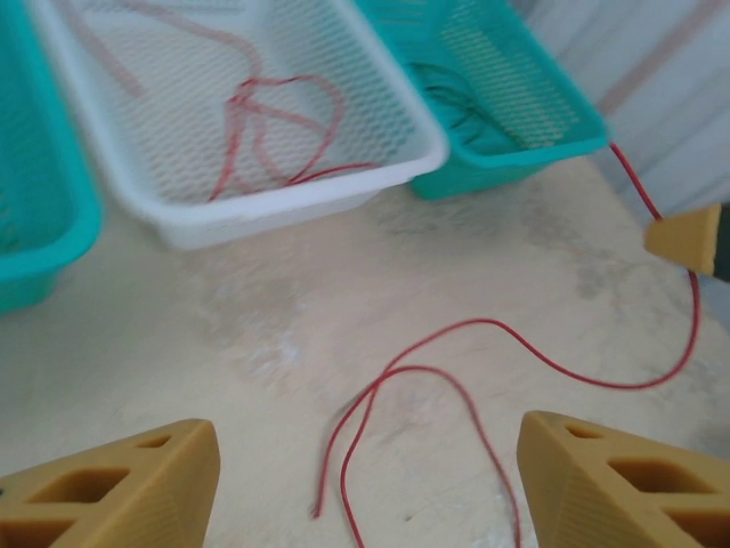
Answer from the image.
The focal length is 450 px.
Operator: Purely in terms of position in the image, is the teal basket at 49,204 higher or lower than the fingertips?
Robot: higher
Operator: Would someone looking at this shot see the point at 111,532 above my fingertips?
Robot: no
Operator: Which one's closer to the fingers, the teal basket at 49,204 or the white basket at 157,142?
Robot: the teal basket
